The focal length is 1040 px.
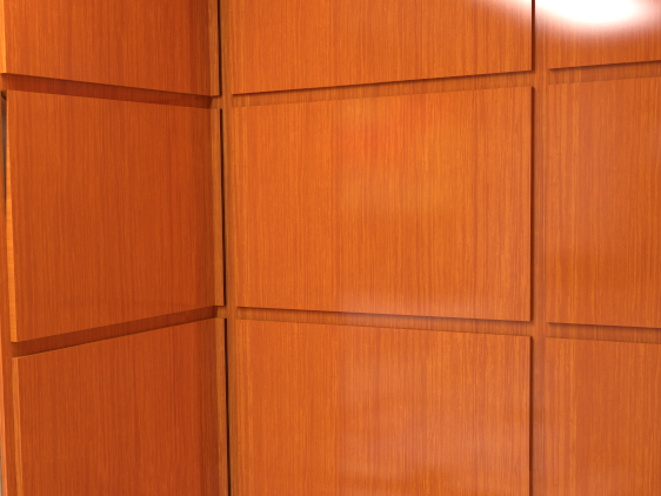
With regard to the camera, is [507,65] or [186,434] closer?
[507,65]

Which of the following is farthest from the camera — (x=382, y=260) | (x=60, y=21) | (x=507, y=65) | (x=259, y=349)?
(x=259, y=349)

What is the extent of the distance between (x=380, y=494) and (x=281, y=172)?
47.8 inches

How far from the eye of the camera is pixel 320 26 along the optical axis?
3.72m

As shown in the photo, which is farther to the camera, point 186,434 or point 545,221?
point 186,434

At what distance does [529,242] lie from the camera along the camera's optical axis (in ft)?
11.2

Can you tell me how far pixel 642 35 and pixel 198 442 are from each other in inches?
82.2

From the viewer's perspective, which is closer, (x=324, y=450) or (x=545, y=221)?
(x=545, y=221)

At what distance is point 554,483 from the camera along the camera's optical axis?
343 cm

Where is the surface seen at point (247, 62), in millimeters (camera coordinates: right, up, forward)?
(-308, 685, 3869)

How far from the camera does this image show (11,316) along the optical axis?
306 cm

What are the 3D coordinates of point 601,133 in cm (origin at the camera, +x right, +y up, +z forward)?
(82, 35, 330)

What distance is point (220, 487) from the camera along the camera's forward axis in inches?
159

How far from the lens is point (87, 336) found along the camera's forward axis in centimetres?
338

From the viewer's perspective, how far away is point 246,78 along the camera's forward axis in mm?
3876

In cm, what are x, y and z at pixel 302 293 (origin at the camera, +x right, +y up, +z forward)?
(-10, -17, 382)

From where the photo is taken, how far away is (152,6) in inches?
143

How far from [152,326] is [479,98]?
137 centimetres

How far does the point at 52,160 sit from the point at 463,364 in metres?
1.51

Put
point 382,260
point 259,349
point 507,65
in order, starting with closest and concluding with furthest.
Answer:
point 507,65, point 382,260, point 259,349

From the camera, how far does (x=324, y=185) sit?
3751mm

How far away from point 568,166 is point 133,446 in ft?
5.64

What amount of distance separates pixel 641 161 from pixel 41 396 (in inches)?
77.2
